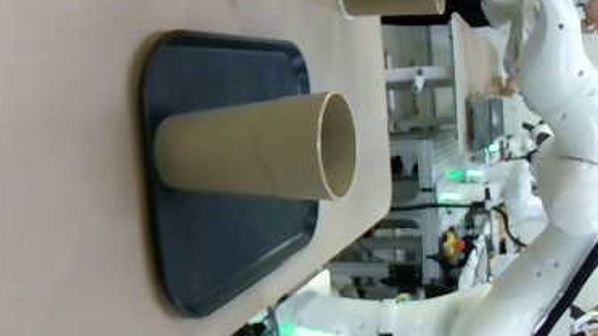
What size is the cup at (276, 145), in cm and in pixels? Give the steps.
True size ≈ 17.2 cm
Edges: (153, 145), (354, 145)
Size in the image = 354 − 153 = 201 px
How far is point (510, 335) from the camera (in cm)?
87.9
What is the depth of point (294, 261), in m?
0.746
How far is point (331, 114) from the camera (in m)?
0.480
